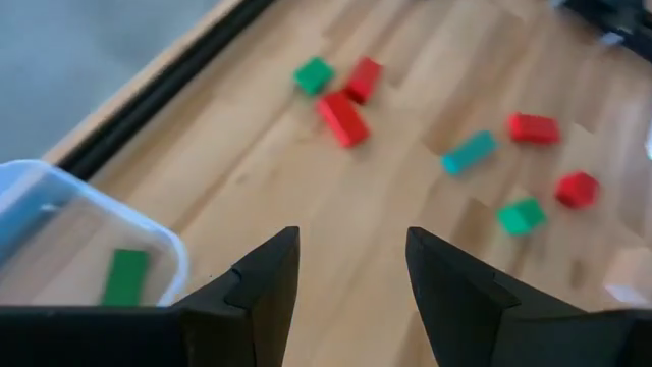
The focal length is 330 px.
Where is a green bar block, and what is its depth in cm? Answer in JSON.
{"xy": [522, 215], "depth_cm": 34.9}
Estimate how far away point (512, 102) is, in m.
0.435
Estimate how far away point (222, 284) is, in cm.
6.6
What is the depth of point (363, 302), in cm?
31.7
